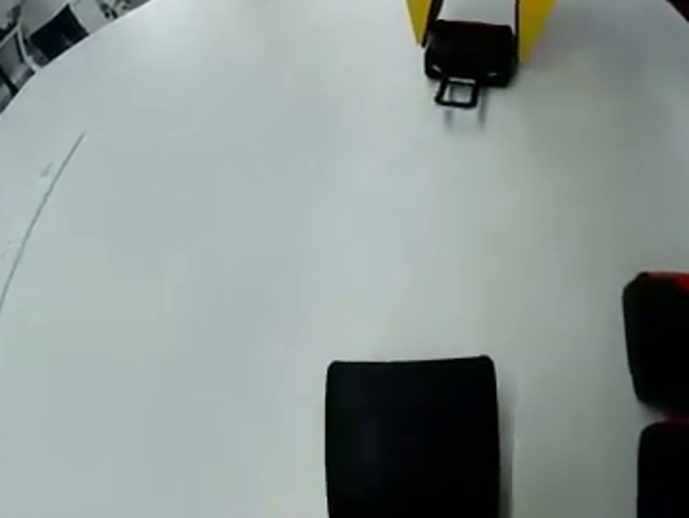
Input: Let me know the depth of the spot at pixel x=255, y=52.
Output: I'd say 289 mm.
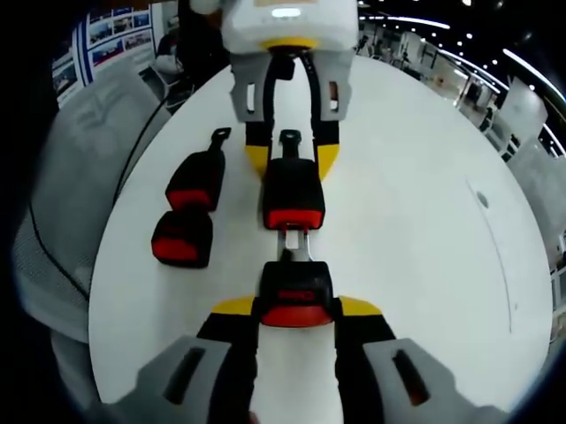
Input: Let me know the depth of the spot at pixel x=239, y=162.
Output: I'd say 212 mm.
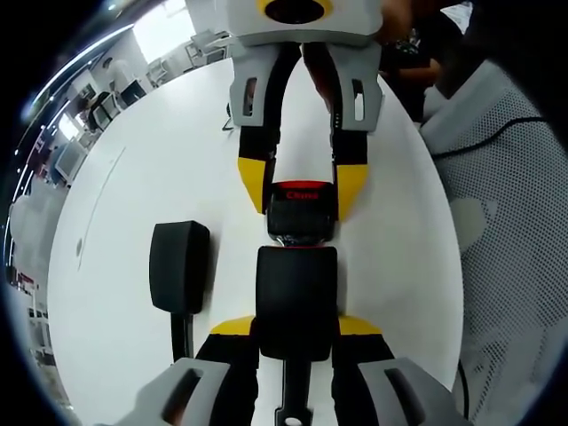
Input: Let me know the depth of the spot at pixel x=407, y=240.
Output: I'd say 135 mm.
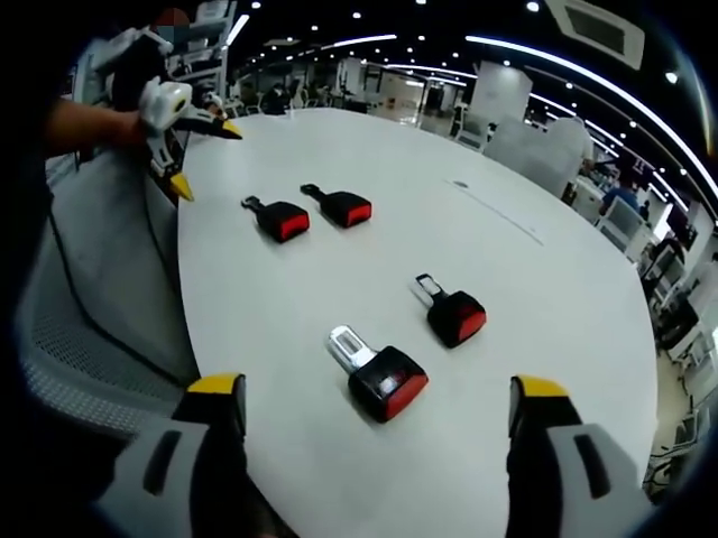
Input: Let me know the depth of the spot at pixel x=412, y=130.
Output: I'd say 1073 mm.
